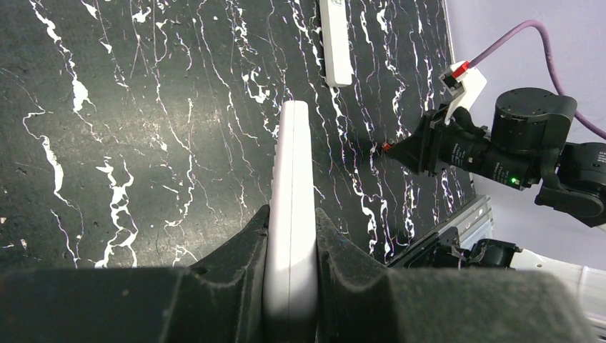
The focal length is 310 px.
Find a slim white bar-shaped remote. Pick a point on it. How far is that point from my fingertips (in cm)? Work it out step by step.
Where the fingertips would meet: pixel (292, 211), depth ≈ 14.9 cm
Slim white bar-shaped remote: pixel (333, 16), depth ≈ 44.2 cm
Ahead = object depth − fingertip depth = 44.2 − 14.9 = 29.3 cm
Right of the fingertips ≈ 5.4 cm
Down from the fingertips ≈ -24.6 cm
Total distance = √(ahead² + right² + down²) = √(29.3² + 5.4² + (-24.6)²) = 38.6 cm
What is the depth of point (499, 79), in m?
0.70
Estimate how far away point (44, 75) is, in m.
0.26
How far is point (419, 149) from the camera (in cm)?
46.6
